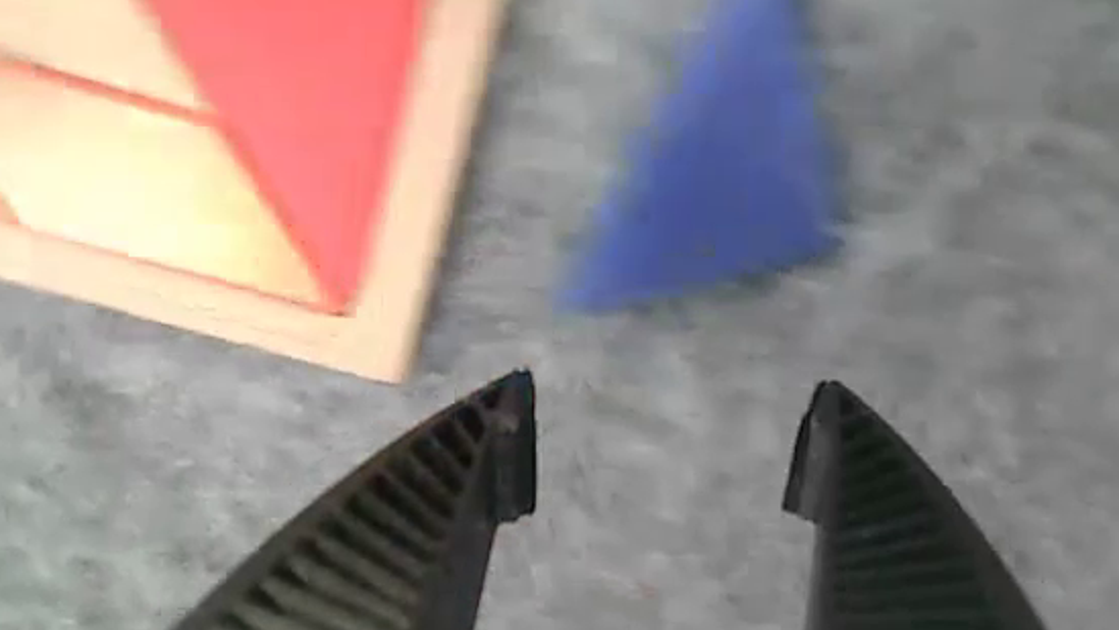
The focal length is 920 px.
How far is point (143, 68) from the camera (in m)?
0.137
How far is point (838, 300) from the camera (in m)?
0.158
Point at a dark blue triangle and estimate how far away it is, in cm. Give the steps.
Location: (718, 166)
Endpoints: (650, 118), (838, 220)
Apparent size = √((838 - 650)² + (220 - 118)²) = 214 px
Actual size ≈ 3.5 cm
Distance from the camera = focal length × actual size / apparent size = 920 × 3.5 / 214 = 15.0 cm
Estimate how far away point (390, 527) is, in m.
0.096
